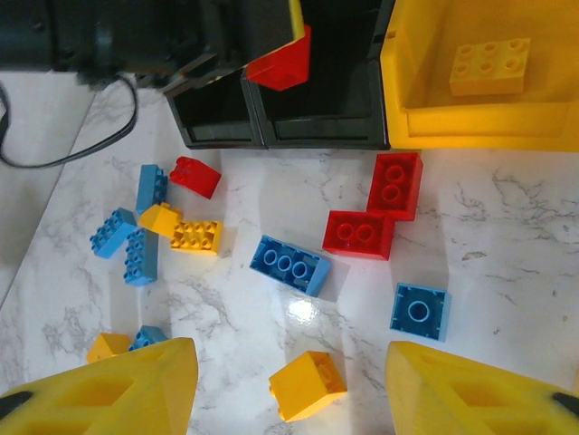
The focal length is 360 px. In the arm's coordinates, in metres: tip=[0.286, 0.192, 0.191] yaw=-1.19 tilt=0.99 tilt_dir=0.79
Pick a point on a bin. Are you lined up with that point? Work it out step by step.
Bin: pixel (424, 119)
Spot straight below the gripper: (434, 375)
Gap right in the picture ≈ 0.030 m, ignoring height (the point only appears left of the landing spot because of the viewpoint)
Gap up in the picture ≈ 0.163 m
Picture right, in the arm's axes = (cos(yaw), sin(yaw)) = (cos(-1.19), sin(-1.19)) = (0.372, -0.928)
Picture up, in the arm's axes = (-sin(yaw), cos(yaw)) = (0.928, 0.372)
Move = gap right × picture right + gap up × picture up = 0.030 × (0.372, -0.928) + 0.163 × (0.928, 0.372) = (0.162, 0.033) m
New position = tip + move = (0.286, 0.192) + (0.162, 0.033) = (0.448, 0.225) m
Distance to move = √(0.162² + 0.033²) = 0.165 m
Lined up (within 0.02 m)? 0.165 ≥ 0.02, so no
